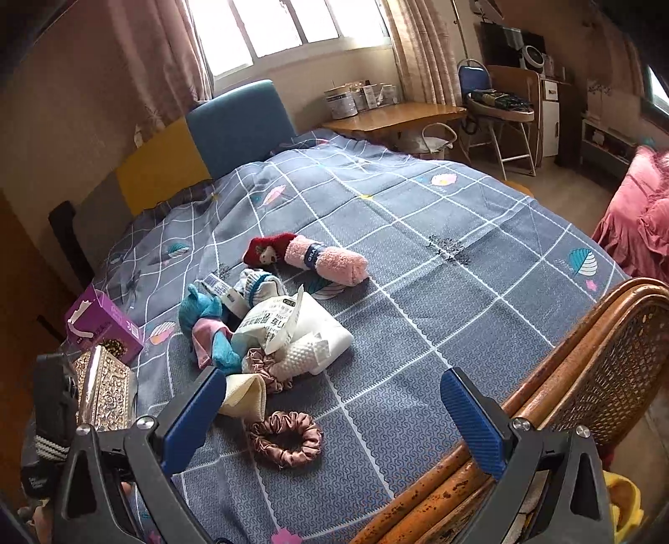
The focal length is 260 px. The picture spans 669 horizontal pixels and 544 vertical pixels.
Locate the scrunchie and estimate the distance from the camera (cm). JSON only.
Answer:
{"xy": [287, 437], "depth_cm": 20.6}

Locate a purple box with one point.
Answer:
[104,322]

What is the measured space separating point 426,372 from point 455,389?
140mm

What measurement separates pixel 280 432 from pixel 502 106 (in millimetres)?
1697

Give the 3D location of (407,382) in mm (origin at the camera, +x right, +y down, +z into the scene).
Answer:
(69, 84, 221)

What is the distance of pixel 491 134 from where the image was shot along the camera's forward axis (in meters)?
1.150

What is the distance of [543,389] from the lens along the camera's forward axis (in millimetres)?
99

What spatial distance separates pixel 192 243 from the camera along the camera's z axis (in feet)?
2.031

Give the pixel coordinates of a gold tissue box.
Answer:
(104, 389)

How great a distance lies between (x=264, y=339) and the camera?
0.815 ft

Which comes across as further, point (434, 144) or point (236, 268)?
point (434, 144)

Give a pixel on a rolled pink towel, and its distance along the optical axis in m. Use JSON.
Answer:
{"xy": [330, 260], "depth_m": 0.312}

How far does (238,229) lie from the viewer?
1.701 ft

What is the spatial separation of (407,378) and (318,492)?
133mm

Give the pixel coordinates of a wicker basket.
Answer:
(586, 376)

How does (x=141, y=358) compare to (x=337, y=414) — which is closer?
(x=337, y=414)

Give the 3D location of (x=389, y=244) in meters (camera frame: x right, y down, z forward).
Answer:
(0.082, -0.069, 0.362)

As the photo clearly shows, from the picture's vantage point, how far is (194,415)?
0.078 meters

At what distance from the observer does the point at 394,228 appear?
38.5 centimetres

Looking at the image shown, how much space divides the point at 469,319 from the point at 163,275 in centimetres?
64.9

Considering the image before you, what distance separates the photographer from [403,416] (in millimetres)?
200

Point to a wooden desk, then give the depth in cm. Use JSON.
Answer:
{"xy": [397, 112], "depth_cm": 90.4}

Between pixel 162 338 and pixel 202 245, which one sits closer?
pixel 162 338
